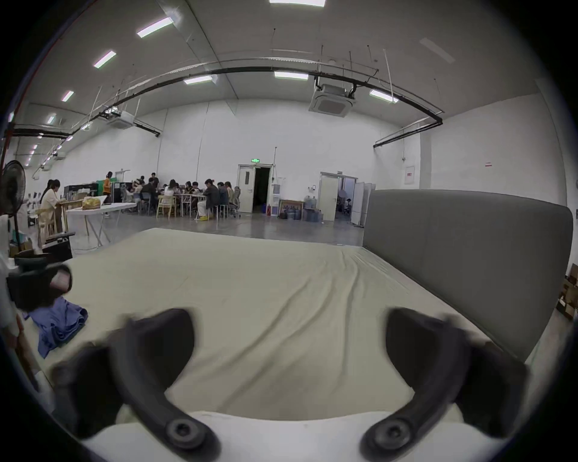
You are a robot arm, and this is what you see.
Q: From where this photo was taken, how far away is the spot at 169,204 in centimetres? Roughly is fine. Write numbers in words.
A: four hundred forty-seven centimetres
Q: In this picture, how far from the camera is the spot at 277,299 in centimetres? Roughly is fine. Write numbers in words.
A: fifty-eight centimetres
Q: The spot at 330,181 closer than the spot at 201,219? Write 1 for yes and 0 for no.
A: 0
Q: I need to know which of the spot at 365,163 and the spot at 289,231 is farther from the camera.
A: the spot at 365,163
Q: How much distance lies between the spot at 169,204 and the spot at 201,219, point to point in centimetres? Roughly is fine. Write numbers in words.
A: one hundred twenty-five centimetres
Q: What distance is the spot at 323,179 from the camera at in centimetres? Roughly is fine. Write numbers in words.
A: seven hundred nineteen centimetres
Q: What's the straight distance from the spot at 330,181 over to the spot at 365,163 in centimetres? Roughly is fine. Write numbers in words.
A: one hundred ninety-five centimetres
